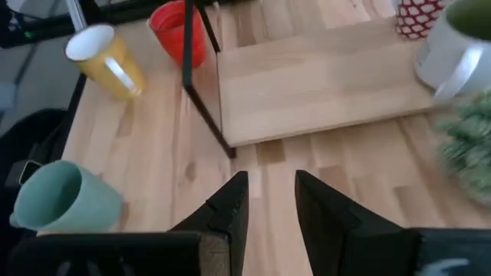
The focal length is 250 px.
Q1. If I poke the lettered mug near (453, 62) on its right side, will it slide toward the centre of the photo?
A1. Yes

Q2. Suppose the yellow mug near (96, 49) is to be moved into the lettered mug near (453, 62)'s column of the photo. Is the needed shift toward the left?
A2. No

